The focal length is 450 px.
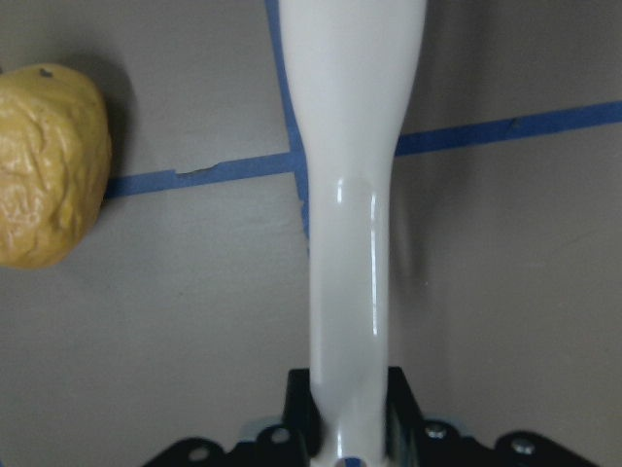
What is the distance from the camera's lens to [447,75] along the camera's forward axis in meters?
0.198

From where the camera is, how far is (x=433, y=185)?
0.216m

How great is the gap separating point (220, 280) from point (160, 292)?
34 millimetres

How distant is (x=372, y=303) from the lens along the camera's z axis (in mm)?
130

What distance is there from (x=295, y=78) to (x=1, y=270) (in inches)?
8.20

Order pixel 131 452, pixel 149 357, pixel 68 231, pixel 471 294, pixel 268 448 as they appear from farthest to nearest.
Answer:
1. pixel 131 452
2. pixel 149 357
3. pixel 471 294
4. pixel 68 231
5. pixel 268 448

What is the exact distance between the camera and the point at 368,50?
0.119m

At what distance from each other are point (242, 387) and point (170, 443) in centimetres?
6.5

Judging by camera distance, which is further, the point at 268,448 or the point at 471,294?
the point at 471,294

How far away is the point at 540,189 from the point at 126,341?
9.21 inches

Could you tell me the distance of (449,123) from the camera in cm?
20.5

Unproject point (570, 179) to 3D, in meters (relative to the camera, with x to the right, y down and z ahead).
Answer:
(0.120, -0.024, 0.212)

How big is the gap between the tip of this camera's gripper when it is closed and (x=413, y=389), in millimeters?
113

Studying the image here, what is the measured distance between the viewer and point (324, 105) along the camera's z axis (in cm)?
12.5

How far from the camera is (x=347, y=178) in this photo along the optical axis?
0.126m

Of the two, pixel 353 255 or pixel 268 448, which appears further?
pixel 353 255

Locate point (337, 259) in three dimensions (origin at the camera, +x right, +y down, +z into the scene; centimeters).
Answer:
(0.6, 0.8, 12.9)

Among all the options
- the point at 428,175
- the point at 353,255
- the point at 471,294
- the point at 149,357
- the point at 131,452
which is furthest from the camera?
the point at 131,452

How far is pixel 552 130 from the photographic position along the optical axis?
0.205 meters

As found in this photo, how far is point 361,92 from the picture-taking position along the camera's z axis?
12.2 centimetres

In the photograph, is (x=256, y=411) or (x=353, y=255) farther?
(x=256, y=411)

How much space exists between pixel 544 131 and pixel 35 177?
217mm

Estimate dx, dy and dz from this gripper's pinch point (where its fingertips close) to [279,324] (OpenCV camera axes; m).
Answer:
(-0.031, -0.008, 0.087)

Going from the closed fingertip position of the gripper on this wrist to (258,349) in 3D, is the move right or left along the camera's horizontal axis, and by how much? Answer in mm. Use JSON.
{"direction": "left", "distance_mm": 44}

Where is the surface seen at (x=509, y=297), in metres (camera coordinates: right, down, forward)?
(0.101, 0.035, 0.235)

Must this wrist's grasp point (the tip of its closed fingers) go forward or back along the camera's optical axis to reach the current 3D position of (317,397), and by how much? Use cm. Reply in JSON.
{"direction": "back", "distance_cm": 2.5}

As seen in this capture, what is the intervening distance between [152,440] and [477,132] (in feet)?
0.853
